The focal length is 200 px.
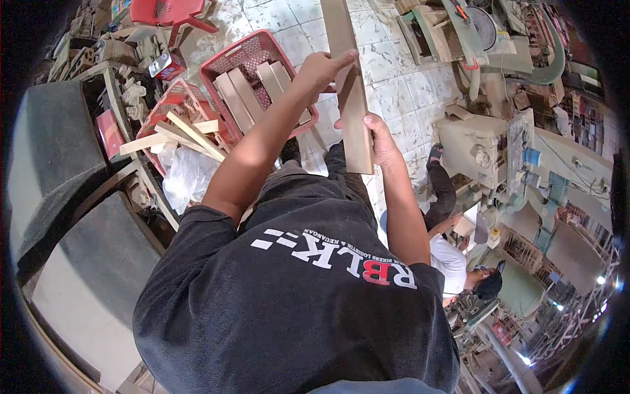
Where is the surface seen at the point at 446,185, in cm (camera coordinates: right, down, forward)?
(95.8, -11.1, 128.8)

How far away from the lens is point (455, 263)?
888 mm

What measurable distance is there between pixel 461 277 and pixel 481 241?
68.7 centimetres

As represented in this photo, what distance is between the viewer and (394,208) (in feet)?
1.34

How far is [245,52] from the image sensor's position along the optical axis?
34.60 inches

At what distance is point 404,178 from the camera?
0.40 metres

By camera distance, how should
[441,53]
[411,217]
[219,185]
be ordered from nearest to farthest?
1. [219,185]
2. [411,217]
3. [441,53]

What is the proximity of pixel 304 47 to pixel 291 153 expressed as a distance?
2.419ft

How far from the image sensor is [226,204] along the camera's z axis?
30.0cm

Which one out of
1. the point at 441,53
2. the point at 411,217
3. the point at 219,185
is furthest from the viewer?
the point at 441,53

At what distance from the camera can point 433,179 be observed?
1.41 meters

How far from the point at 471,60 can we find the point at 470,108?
0.98 m

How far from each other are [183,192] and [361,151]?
629 millimetres

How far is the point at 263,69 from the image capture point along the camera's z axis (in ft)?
2.94

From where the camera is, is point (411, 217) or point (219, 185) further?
point (411, 217)

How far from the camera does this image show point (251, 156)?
1.013 feet

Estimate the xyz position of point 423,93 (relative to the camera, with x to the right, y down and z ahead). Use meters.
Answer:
(0.864, -0.876, 1.322)

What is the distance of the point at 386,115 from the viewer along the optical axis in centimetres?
134.2

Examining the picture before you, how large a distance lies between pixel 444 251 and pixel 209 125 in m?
1.26

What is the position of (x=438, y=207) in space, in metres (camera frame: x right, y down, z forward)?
(0.850, 0.049, 1.247)

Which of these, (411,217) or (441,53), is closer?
(411,217)

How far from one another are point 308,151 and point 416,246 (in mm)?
1090
